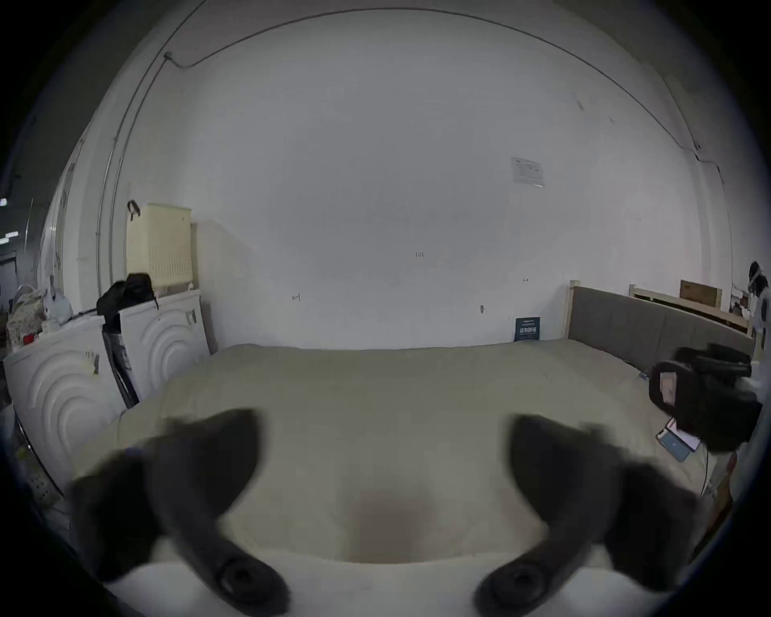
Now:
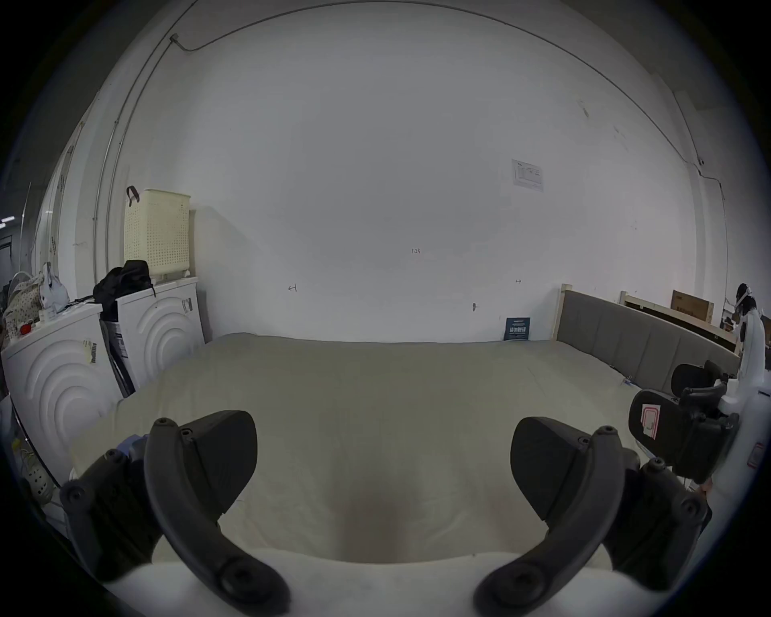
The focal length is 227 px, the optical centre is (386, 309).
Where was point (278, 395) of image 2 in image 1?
[282, 405]
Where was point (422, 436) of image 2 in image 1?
[432, 443]
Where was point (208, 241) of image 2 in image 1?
[211, 253]
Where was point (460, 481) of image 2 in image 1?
[473, 489]
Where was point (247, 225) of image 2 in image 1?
[249, 236]
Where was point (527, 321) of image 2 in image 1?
[536, 320]
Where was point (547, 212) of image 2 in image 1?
[550, 208]
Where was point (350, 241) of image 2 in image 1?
[353, 247]
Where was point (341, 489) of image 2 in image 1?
[345, 501]
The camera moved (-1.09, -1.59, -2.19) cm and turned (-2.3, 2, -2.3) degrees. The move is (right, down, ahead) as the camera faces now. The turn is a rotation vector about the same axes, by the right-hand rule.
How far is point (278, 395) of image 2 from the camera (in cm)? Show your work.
Match in image 1: (282, 405)
Lens distortion: too large to triangulate
Estimated depth ≈ 63.3 cm
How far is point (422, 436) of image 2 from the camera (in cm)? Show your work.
Match in image 1: (432, 443)
Lens distortion: too large to triangulate
Estimated depth ≈ 50.6 cm
